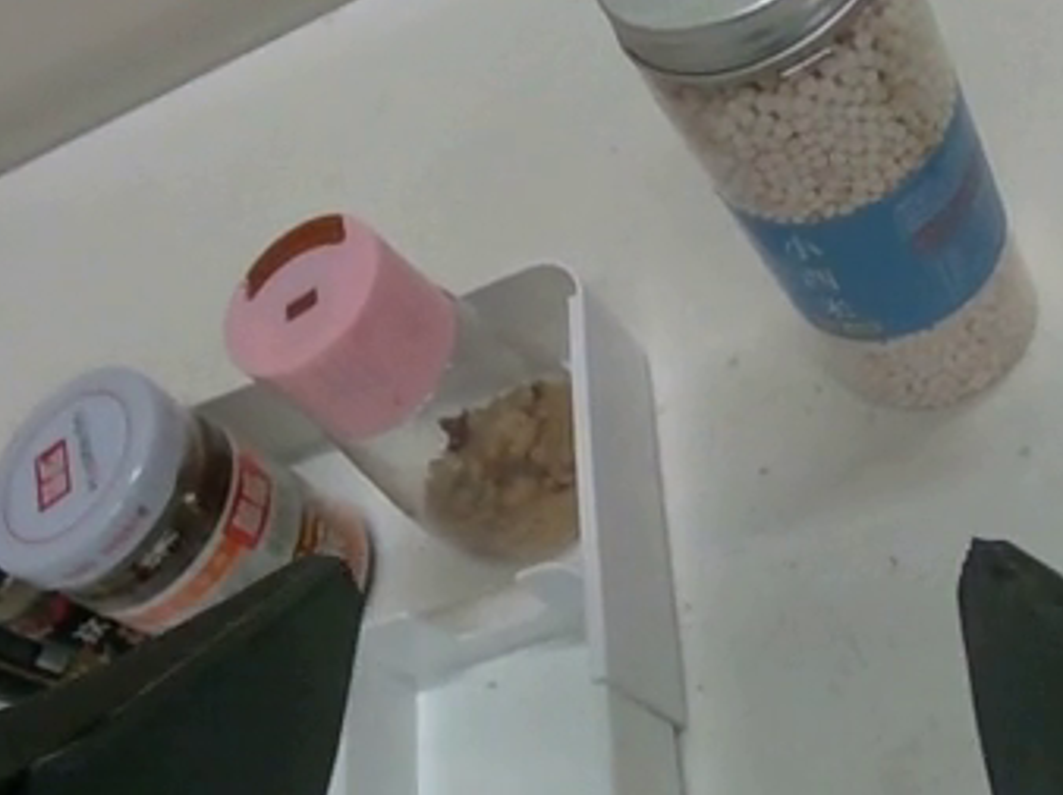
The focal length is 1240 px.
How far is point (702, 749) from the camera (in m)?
0.318
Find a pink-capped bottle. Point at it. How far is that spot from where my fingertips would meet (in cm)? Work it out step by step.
Where the fingertips would meet: pixel (655, 577), depth ≈ 14.9 cm
Pink-capped bottle: pixel (435, 403), depth ≈ 31.1 cm
Forward = object depth - fingertip depth = 31.1 - 14.9 = 16.2 cm
Right of the fingertips ≈ -6.1 cm
Down from the fingertips ≈ -2.2 cm
Distance = √(forward² + right² + down²) = √(16.2² + (-6.1)² + (-2.2)²) = 17.4 cm
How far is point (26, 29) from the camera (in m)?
0.606
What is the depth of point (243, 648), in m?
0.115
